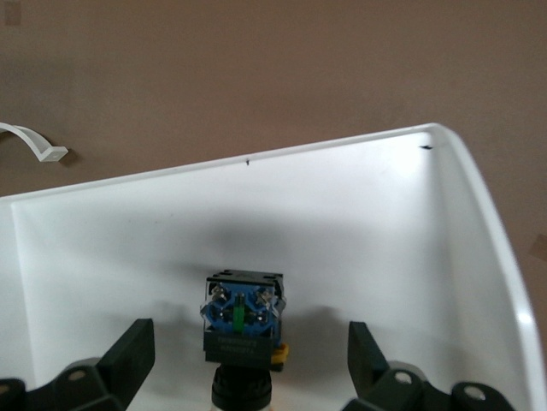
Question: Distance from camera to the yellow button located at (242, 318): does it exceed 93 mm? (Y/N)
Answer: Y

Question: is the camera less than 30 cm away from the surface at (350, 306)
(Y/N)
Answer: Y

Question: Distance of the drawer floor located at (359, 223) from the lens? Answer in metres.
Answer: approximately 0.176 m

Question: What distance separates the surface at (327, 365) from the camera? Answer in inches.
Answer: approximately 7.2 in

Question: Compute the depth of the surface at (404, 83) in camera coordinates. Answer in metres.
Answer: approximately 0.356 m

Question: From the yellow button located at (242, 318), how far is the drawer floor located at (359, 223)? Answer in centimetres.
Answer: approximately 7.8 cm

